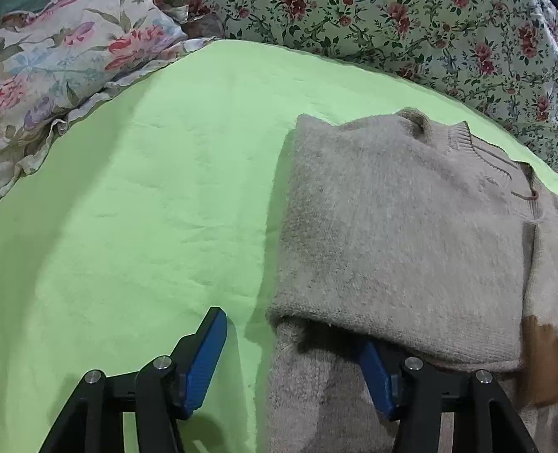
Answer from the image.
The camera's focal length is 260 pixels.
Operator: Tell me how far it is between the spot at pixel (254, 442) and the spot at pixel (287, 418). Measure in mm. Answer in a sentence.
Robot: I'd say 20 mm.
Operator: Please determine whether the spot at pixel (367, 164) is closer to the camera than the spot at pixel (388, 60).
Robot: yes
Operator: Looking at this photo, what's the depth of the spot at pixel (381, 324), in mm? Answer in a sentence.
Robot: The depth is 86 mm.
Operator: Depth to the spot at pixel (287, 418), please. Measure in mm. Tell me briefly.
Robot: About 85 mm from the camera.
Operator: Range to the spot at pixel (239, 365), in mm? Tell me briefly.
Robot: Roughly 102 mm from the viewpoint.
